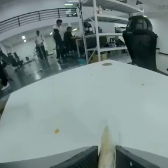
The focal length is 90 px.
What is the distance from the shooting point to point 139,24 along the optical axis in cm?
66.5

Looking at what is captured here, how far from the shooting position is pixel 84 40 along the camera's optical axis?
2471 mm

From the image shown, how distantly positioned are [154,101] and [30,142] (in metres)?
0.286

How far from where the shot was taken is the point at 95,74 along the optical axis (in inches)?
14.98

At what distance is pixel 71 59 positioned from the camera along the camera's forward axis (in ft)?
12.254

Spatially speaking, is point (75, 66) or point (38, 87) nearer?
point (38, 87)

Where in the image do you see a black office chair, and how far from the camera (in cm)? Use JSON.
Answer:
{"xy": [141, 41], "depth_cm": 70.0}

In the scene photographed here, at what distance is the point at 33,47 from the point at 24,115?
482.7 centimetres

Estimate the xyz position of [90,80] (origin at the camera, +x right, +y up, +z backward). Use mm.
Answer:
(25, 12, -336)

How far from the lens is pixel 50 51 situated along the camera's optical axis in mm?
4269

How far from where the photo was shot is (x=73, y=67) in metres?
2.673

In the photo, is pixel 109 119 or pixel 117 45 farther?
pixel 117 45

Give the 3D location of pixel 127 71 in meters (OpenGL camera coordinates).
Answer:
(0.179, 0.058, -0.359)

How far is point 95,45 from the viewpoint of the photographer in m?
2.571

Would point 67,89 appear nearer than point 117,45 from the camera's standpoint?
Yes

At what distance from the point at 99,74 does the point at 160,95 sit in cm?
24.1

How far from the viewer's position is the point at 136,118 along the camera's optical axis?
0.142m

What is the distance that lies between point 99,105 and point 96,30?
209.7 cm
